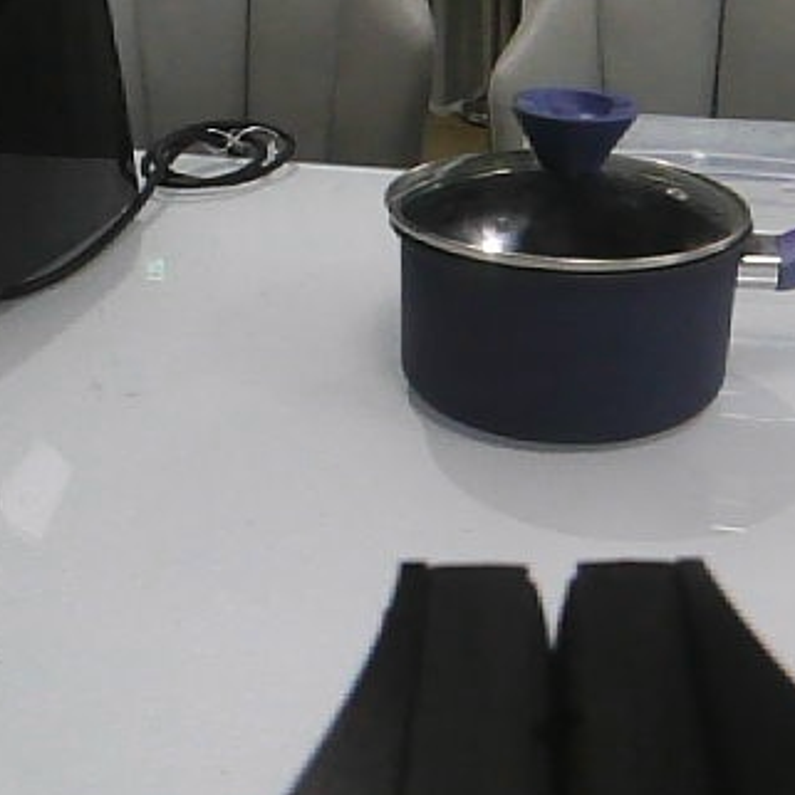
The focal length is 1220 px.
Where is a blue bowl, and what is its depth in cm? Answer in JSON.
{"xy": [573, 127], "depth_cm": 55.9}
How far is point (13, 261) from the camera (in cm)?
66.2
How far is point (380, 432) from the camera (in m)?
0.546
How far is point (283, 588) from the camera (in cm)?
43.8
